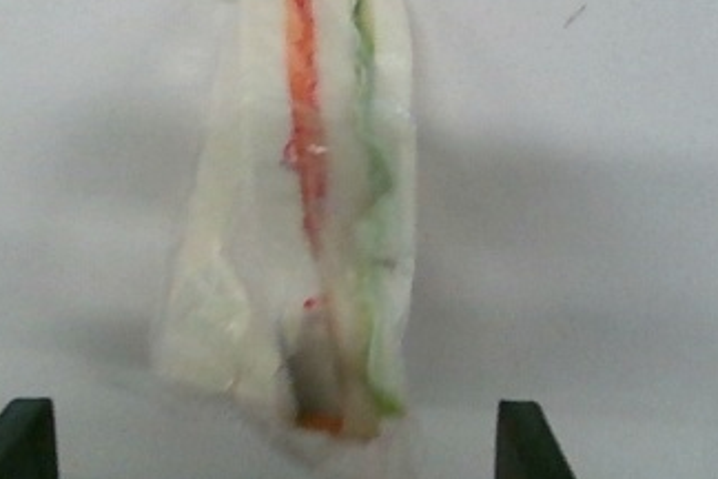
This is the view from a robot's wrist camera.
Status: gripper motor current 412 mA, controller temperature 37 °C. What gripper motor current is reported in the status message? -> 412 mA
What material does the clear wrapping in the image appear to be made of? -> Transparent plastic
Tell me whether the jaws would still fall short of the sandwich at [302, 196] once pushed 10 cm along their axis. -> No.
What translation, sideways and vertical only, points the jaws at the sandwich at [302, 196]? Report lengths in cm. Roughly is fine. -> 0 cm to the right; 3 cm up.
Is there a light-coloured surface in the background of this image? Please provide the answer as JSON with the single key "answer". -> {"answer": "yes"}
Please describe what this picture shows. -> The picture shows what appears to be a wrapped white-bread sandwich with red-orange and green layers, lying on a pale surface, with two dark gripper fingertips visible at the lower edge.
